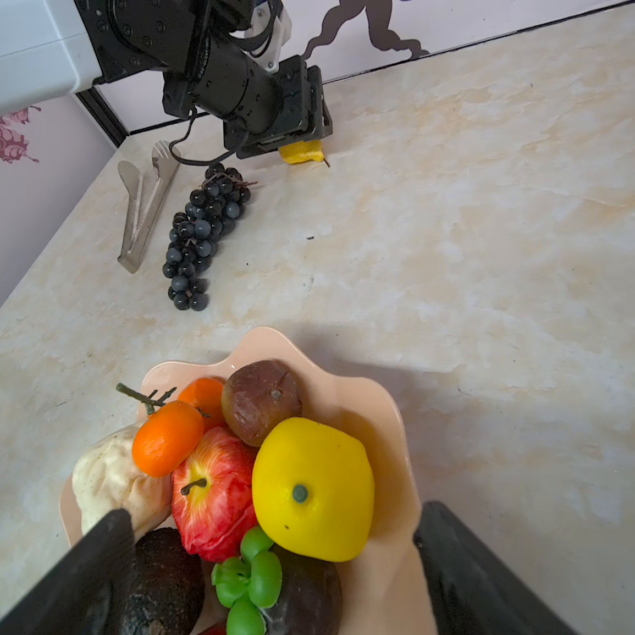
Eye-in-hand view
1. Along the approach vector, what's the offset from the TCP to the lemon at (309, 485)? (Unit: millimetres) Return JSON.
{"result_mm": 52}
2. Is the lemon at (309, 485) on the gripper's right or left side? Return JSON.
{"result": "right"}
